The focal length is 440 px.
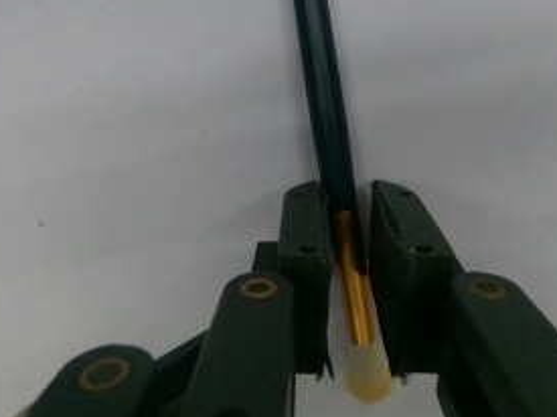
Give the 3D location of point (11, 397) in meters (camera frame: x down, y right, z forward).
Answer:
(0.055, -0.078, 0.134)

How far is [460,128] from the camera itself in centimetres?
10.1

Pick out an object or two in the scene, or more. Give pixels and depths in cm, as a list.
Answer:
- dark pencil (325, 81): 9.6 cm
- pale eraser (369, 377): 10.9 cm
- white table (75, 104): 10.8 cm

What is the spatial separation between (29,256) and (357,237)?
0.287 feet

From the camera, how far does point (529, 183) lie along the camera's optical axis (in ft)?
0.337

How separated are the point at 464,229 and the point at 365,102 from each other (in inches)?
1.59

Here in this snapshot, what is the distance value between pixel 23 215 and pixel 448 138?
109 millimetres

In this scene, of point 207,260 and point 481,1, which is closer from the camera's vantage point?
point 481,1

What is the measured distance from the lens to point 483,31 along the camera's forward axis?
94mm

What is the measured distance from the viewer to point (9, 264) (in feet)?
0.399

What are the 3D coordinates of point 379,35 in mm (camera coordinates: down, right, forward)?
(-39, 23, 97)

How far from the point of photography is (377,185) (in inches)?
3.84

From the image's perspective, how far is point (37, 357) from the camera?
12.9 centimetres

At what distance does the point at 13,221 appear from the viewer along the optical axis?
0.118m

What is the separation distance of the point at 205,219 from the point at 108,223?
0.083 ft

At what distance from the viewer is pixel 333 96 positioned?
0.097 metres
